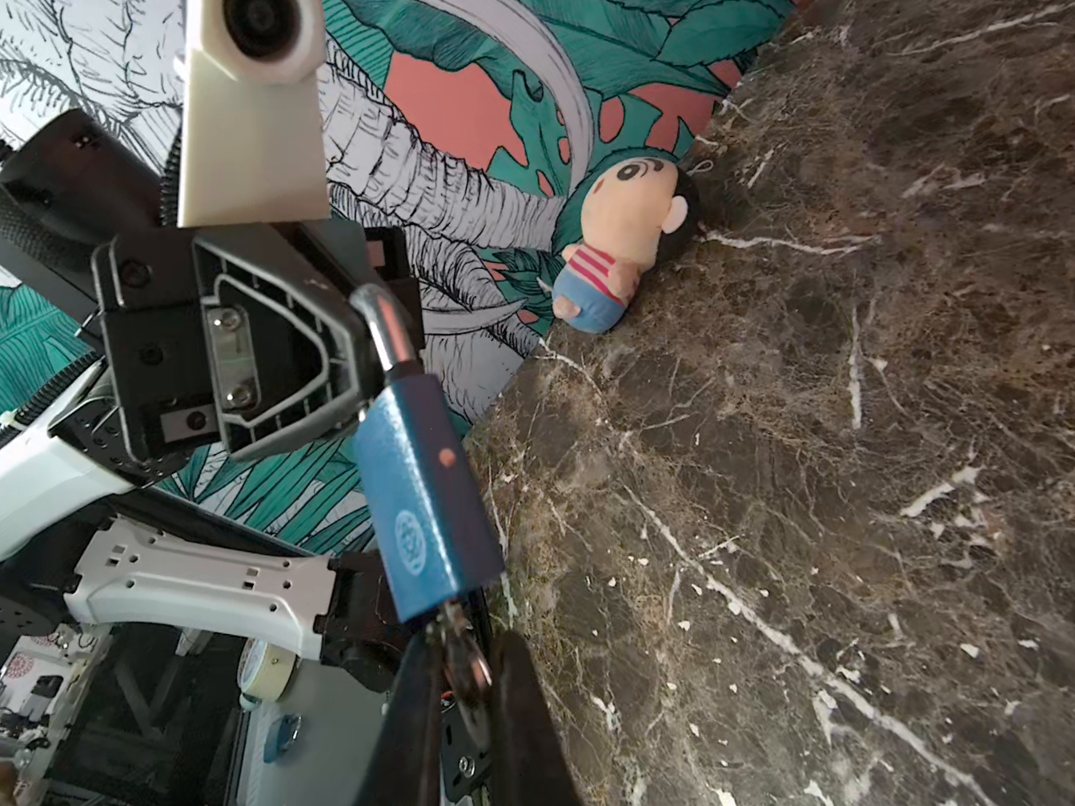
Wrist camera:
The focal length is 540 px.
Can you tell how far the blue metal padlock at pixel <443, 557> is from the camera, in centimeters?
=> Looks like 8.4 centimeters.
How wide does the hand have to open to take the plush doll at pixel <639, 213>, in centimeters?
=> About 8.6 centimeters.
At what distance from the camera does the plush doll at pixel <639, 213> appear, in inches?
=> Maybe 19.8 inches.
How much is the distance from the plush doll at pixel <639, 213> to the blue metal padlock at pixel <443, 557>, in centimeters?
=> Roughly 47.6 centimeters in a straight line.
